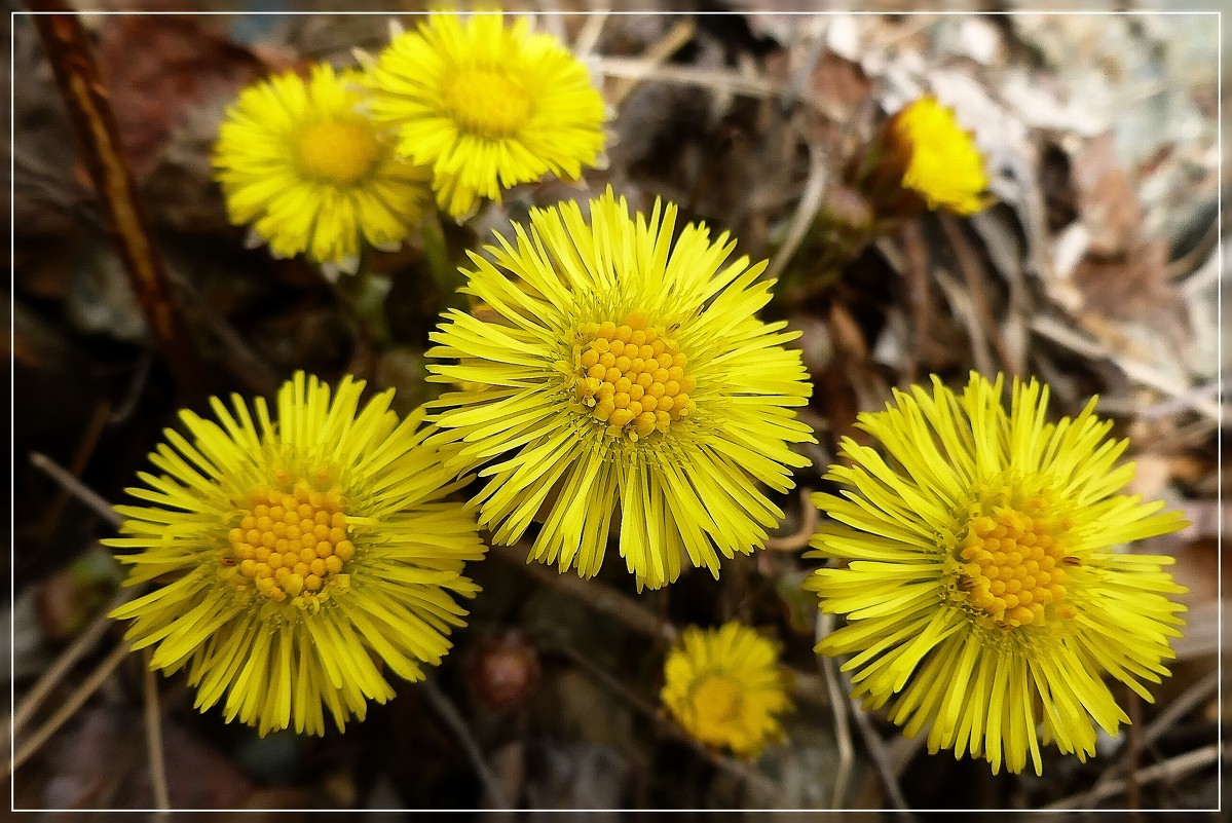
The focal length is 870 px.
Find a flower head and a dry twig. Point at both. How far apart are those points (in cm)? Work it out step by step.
Flower head: at (993, 573), depth ≈ 6.1 cm
Dry twig: at (837, 712), depth ≈ 7.9 cm
Offset across the image ≈ 1.7 cm
Depth offset = 7.9 - 6.1 = 1.8 cm
Straight-line distance = √(offset across the image² + depth offset²) = √(1.7² + 1.8²) = 2.5 cm
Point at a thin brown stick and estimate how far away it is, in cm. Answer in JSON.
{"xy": [867, 730], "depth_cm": 8.1}
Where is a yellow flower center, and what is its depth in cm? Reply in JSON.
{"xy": [1016, 564], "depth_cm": 6.1}
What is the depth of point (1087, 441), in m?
0.063
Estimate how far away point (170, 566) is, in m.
0.060
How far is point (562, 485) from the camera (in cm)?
6.0
